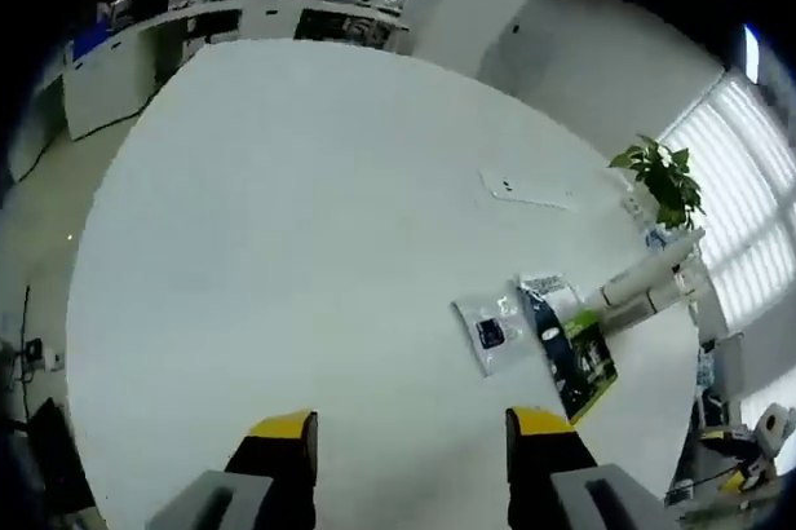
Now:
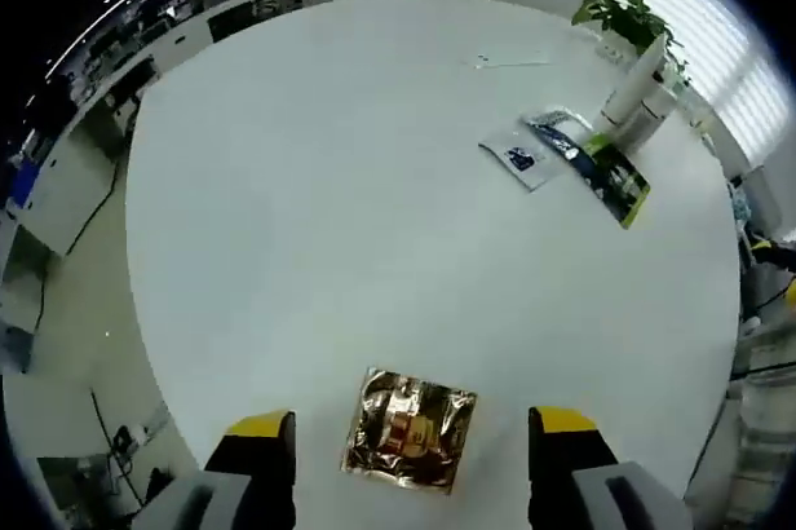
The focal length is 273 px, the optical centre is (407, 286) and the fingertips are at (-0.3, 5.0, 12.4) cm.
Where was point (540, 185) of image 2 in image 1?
[499, 370]
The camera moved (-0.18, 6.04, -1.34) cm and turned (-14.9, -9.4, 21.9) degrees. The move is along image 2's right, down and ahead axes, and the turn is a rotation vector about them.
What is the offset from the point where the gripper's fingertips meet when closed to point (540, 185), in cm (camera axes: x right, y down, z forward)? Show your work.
Match in image 1: (499, 370)
Lens distortion: too large to triangulate
Estimated depth ≈ 18.6 cm
Right of the camera ≈ 10.5 cm
Down from the camera ≈ -8.0 cm
From the fingertips = (right, down, depth) - fingertips = (10.5, -8.0, 18.6) - (-0.3, 5.0, 12.4) = (10.8, -13.0, 6.2) cm
Would the fingertips close on that exact spot? no
